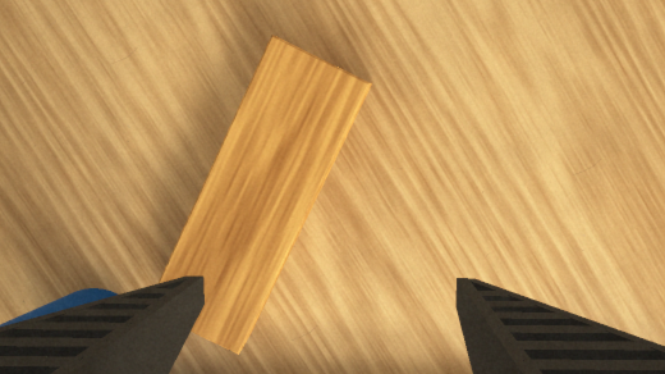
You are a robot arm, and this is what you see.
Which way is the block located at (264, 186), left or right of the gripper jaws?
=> I'm going with left.
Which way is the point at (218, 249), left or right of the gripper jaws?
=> I'm going with left.
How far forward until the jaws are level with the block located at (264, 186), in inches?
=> Around 4.0 inches forward.
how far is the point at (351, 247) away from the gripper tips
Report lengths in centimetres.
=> It's 12.6 centimetres.
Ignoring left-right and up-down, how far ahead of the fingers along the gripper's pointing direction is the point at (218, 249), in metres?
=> Something like 0.101 metres.
